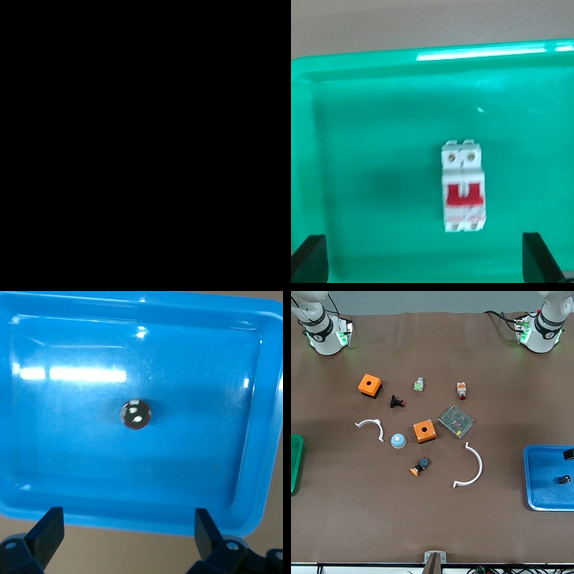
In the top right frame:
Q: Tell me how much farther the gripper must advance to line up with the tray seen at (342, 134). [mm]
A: 183 millimeters
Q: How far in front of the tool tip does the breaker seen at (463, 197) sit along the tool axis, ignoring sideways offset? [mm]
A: 116 millimeters
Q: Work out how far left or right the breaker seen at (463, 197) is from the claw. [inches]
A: 1.0 inches right
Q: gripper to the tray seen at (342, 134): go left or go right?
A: left
